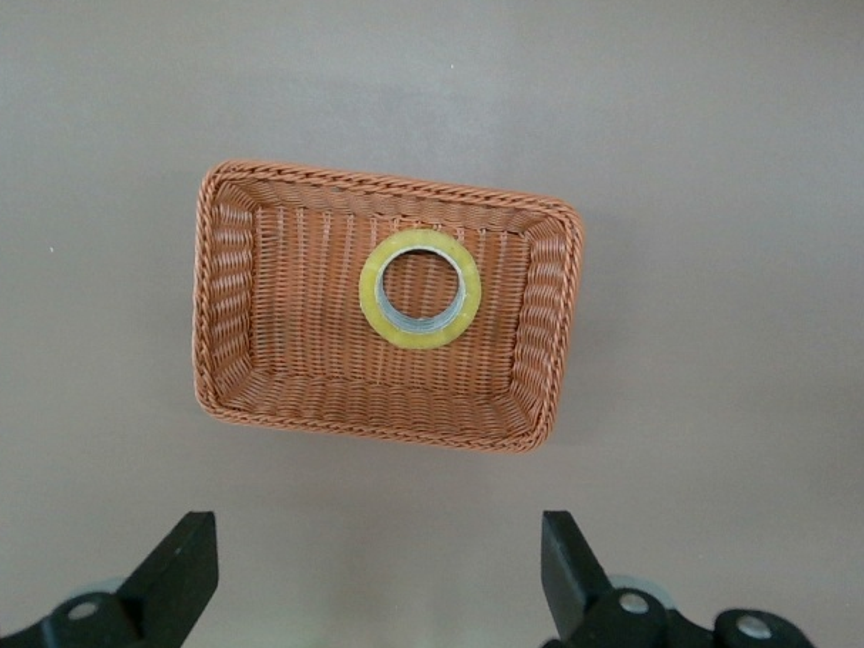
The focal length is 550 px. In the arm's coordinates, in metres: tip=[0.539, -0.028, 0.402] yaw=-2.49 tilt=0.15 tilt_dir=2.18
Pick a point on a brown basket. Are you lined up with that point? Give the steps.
Brown basket: pixel (289, 355)
Going straight down, the gripper lands at: (407, 284)
Error right in the image ≈ -0.124 m
Error up in the image ≈ -0.072 m
Image right, in the arm's axes = (cos(yaw), sin(yaw)) = (cos(-2.49), sin(-2.49)) = (-0.795, -0.606)
Image up, in the arm's axes = (-sin(yaw), cos(yaw)) = (0.606, -0.795)
Move = error right × image right + error up × image up = -0.124 × (-0.795, -0.606) + (-0.072) × (0.606, -0.795) = (0.055, 0.132) m
Goal = tip + move = (0.539, -0.028) + (0.055, 0.132) = (0.594, 0.104) m
Length of the move = √(0.055² + 0.132²) = 0.143 m
Lined up (within 0.02 m)? 0.143 ≥ 0.02, so no
